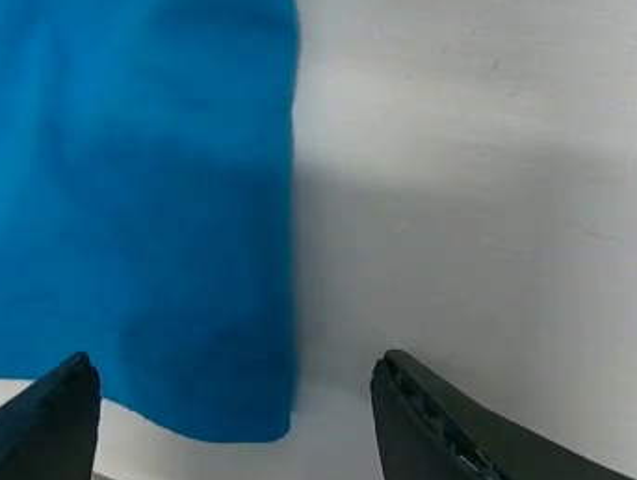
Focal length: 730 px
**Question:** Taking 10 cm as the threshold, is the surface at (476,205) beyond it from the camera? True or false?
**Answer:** True

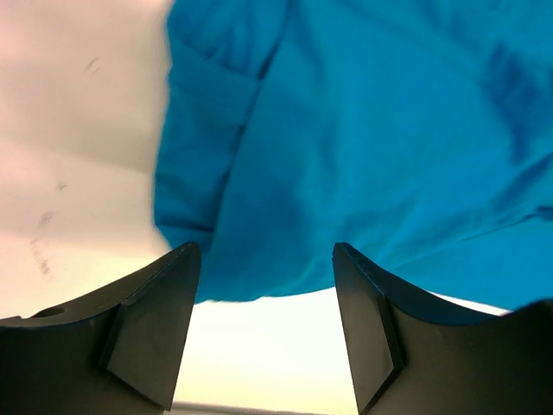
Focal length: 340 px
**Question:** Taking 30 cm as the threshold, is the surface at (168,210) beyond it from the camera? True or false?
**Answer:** False

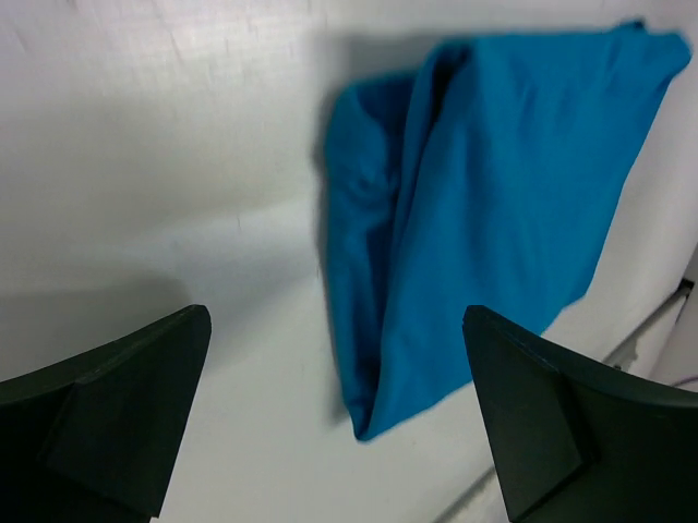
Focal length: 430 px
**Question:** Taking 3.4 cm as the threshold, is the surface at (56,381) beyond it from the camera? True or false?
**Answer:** True

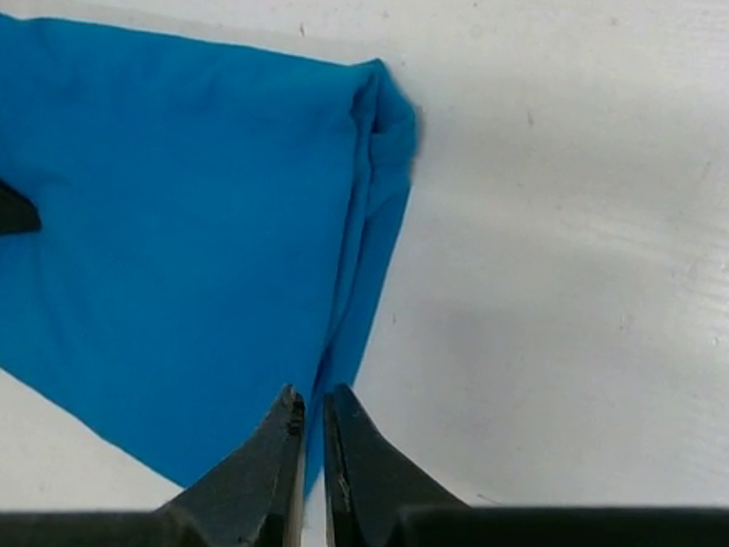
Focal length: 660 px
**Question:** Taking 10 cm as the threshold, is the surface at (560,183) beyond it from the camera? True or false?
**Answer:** True

